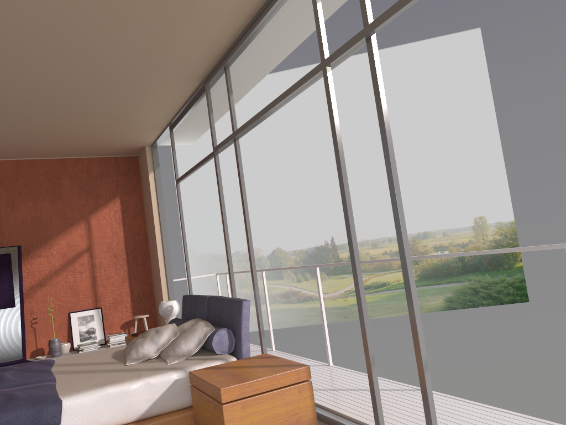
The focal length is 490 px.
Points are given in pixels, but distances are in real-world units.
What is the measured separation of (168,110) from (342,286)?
1866 centimetres

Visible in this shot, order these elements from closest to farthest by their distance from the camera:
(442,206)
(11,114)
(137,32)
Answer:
(137,32) < (11,114) < (442,206)

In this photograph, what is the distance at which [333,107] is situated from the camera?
310 cm

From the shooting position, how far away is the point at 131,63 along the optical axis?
4.51m

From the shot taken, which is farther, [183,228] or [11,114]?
[183,228]

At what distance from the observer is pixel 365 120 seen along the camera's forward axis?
77.7 feet

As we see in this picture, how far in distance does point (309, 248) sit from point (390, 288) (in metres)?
4.27

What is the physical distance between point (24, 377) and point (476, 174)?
861 inches

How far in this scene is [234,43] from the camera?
4352 mm

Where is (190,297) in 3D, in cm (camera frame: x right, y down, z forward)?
(-91, 84, 483)

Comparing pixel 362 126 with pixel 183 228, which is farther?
pixel 362 126

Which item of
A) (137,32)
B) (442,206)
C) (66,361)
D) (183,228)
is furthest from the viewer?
(442,206)

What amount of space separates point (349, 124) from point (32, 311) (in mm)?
19024

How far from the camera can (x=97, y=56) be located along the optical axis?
428 centimetres

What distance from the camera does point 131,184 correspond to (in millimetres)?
7893

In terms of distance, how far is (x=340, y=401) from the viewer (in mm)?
3718

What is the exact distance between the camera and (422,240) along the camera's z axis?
22.8 m

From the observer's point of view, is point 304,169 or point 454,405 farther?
point 304,169

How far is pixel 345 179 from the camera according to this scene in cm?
306

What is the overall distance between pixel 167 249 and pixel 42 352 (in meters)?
2.26

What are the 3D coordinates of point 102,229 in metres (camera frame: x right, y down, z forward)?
(-2.80, 0.26, 7.61)

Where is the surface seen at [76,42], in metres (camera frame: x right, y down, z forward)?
(-1.68, -1.38, 3.98)

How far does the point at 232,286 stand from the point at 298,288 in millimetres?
19294
